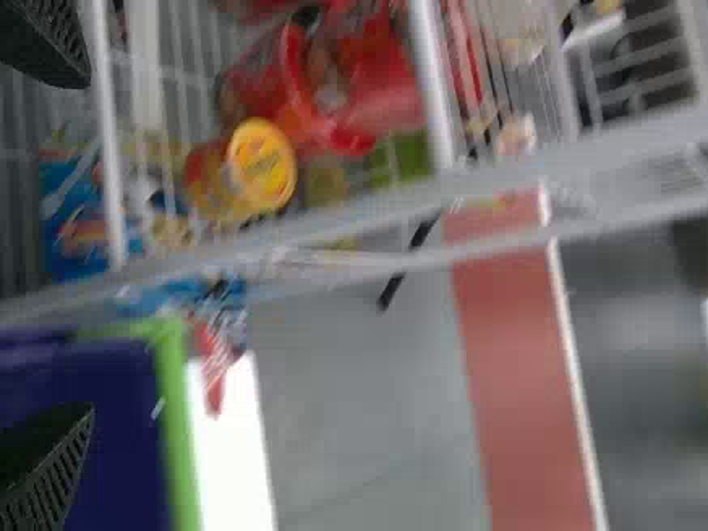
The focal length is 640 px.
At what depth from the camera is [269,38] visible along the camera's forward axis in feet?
1.811

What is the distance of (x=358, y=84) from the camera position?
519mm

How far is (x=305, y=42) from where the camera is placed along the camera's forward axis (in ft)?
1.776

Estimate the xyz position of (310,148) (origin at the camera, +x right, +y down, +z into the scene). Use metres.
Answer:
(-0.039, -0.106, 0.571)

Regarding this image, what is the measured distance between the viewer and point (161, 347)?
30.4cm

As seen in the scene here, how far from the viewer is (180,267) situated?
41.3 cm

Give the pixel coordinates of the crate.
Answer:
[123,460]

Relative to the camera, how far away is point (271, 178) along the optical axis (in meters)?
0.549

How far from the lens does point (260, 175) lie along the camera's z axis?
54.3cm

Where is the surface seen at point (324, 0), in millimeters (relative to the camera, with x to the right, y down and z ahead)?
(-27, -245, 578)

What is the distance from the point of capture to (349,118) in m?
0.547
